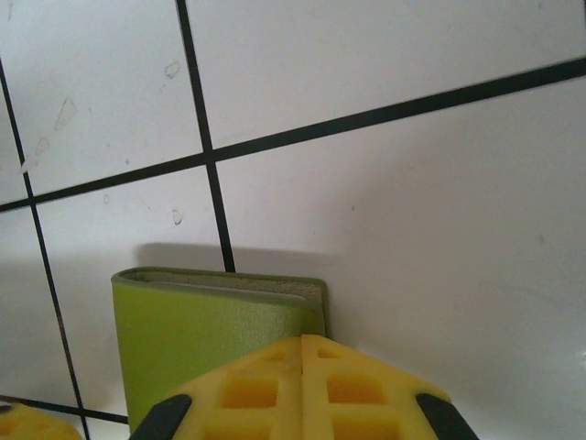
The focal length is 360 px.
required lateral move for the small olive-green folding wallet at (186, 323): left
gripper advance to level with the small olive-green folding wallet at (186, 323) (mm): 16
